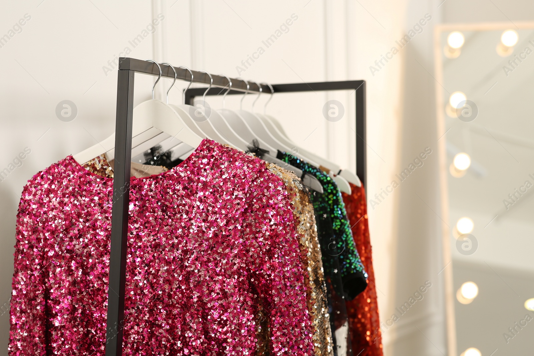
Operator: What is the distance between the camera and the white hanger at (147, 122) (feet)? Round it. Format: JSON
Robot: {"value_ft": 5}
